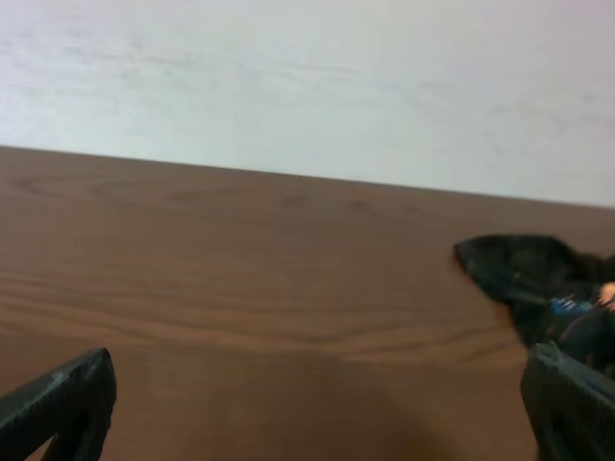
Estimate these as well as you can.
Seen from the camera, the spot at pixel (x=458, y=217) lies at a depth of 557 millimeters.
The spot at pixel (x=551, y=123) is at a depth of 576 millimeters.
distance from the spot at pixel (x=246, y=323) to the spot at pixel (x=260, y=437) is roughly 102 millimeters
The spot at pixel (x=246, y=323) lies at roughly 346 millimeters from the camera.
In this image, the depth of the spot at pixel (x=260, y=437) is roughly 262 millimeters.
Relative to the camera, the spot at pixel (x=5, y=50) sits at a depth of 538 millimeters.
The spot at pixel (x=285, y=40) appears at a camera distance of 523 millimeters.
The spot at pixel (x=297, y=380) lies at roughly 302 millimeters from the camera.
